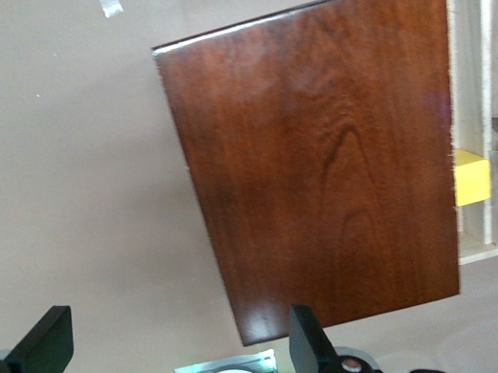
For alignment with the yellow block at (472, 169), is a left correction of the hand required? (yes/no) no
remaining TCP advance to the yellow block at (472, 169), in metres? Around 0.254m forward.
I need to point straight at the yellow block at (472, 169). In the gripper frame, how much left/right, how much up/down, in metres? Move 0.311m right and 0.051m up.
